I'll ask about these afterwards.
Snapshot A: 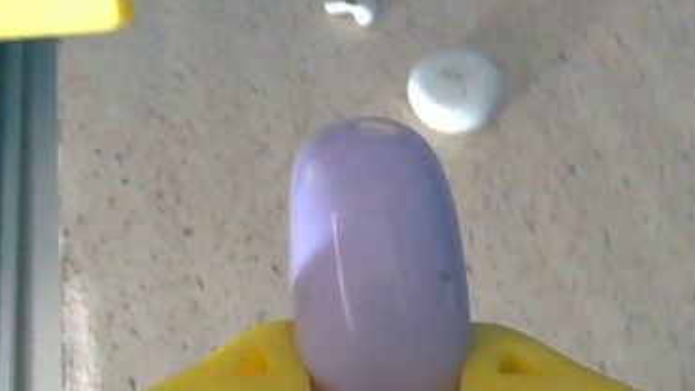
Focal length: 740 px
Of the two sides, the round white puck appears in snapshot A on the right.
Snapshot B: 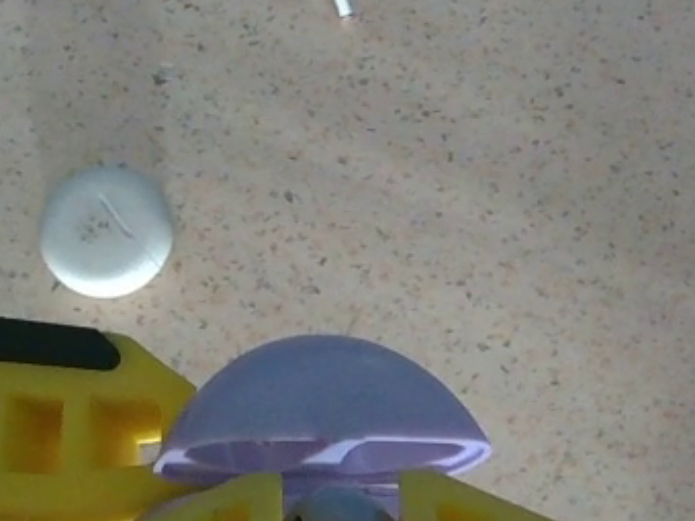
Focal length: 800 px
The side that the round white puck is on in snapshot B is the left.
